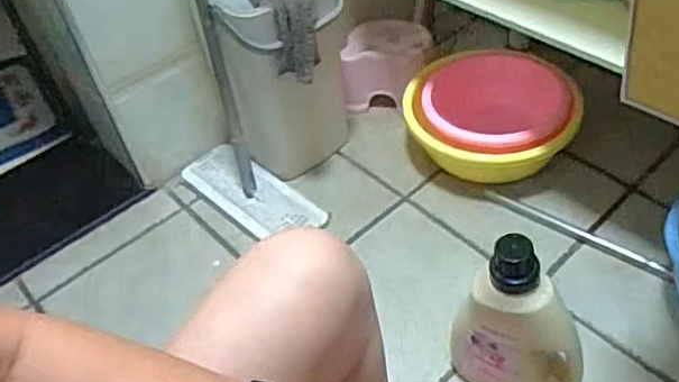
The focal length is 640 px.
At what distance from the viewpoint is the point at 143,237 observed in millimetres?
1237

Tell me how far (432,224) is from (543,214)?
203 mm

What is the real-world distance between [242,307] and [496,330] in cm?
42.9

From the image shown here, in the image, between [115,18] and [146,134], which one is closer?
[115,18]

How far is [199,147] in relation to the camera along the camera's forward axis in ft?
4.30

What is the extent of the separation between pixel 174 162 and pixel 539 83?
76.0cm

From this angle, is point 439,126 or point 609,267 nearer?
point 609,267

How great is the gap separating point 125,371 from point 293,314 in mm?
134

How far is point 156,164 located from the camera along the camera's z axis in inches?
52.62

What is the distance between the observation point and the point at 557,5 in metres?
0.96

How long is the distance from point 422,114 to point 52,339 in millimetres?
921

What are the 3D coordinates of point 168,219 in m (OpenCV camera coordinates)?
(-0.325, 0.054, 1.262)

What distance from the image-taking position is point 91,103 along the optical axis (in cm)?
128.5

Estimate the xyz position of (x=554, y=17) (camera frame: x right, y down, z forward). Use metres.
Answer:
(0.333, -0.268, 0.964)

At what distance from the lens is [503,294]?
2.542ft

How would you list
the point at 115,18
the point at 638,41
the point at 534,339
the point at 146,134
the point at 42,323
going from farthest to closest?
1. the point at 146,134
2. the point at 115,18
3. the point at 534,339
4. the point at 638,41
5. the point at 42,323

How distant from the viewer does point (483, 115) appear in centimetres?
133.6

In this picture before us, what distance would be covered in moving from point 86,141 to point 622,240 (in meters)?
1.09

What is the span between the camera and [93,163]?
1411 mm

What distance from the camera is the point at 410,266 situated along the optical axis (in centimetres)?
111.9

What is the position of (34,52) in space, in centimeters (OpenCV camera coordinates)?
(-59.9, -27.4, 130.9)

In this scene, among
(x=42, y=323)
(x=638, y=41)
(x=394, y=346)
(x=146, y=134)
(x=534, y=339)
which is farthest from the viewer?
(x=146, y=134)
